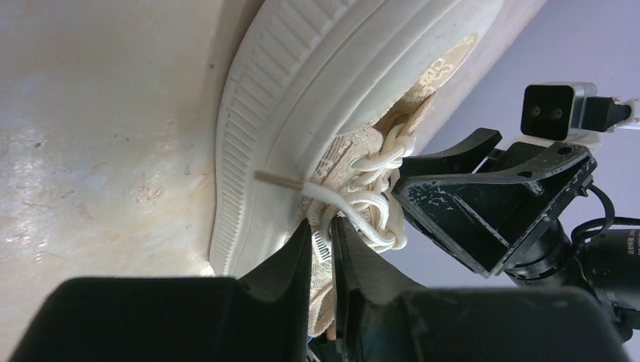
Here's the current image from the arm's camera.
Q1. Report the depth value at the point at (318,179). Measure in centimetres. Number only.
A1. 12.2

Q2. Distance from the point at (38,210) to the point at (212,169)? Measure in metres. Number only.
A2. 0.065

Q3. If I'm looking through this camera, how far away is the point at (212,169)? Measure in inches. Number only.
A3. 5.9

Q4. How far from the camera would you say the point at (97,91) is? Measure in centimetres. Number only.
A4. 8.4

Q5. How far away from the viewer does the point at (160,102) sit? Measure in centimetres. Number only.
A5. 10.1

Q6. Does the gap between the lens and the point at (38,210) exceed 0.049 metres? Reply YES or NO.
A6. YES

